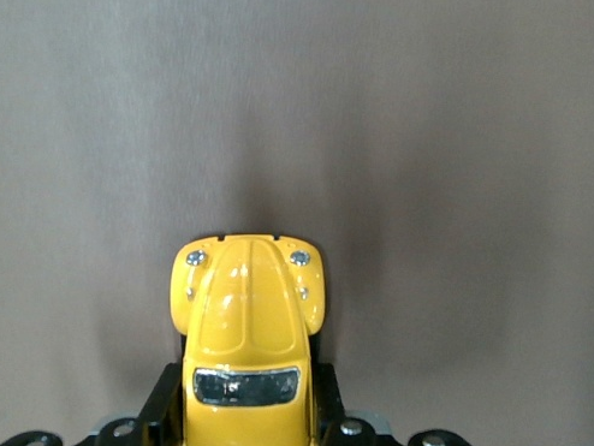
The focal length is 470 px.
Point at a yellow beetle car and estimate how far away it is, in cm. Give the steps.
Location: (245, 291)
Endpoints: (183, 364), (310, 364)
Size in pixels = 310 - 183 = 127 px
Real size ~ 3.6 cm
Depth = focal length * real size / size in pixels = 470 * 3.6 / 127 = 13.3 cm
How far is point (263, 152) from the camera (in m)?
0.147
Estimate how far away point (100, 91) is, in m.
0.144
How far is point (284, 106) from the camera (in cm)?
14.5
